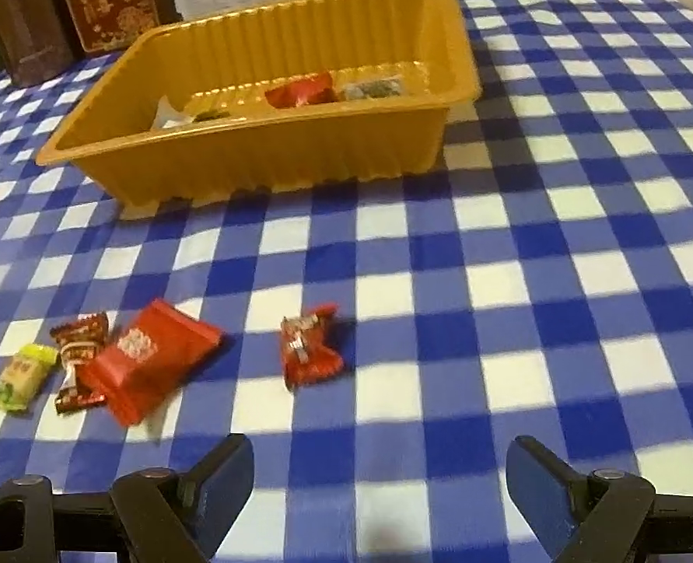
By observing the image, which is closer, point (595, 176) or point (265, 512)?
point (265, 512)

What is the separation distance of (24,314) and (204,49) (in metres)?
0.272

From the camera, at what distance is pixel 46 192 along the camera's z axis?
1.382 feet

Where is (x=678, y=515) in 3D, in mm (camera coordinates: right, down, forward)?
(51, 36, 74)

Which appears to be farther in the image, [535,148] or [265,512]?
[535,148]

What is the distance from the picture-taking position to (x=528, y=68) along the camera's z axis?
16.66 inches

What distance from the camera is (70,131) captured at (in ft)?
1.150

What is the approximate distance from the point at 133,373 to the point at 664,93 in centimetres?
39.9

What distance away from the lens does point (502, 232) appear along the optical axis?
0.975ft

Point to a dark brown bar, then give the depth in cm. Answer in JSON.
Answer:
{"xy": [79, 361], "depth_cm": 26.9}

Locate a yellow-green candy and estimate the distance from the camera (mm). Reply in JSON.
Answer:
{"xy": [21, 379], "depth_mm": 270}

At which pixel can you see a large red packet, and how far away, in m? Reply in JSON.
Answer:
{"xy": [149, 361], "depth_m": 0.251}

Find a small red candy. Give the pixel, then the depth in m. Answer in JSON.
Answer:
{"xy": [311, 354], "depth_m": 0.247}

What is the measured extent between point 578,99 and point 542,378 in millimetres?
242

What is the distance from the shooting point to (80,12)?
577mm

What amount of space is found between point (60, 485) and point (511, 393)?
0.677 ft

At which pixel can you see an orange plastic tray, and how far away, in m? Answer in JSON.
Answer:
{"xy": [257, 158], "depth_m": 0.336}

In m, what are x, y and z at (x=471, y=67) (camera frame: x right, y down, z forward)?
(0.067, -0.118, 0.299)

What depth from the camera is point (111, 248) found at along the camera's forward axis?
352 millimetres

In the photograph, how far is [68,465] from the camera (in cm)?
24.1

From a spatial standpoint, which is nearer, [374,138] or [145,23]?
[374,138]

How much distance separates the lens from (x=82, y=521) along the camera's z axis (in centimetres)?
8.0
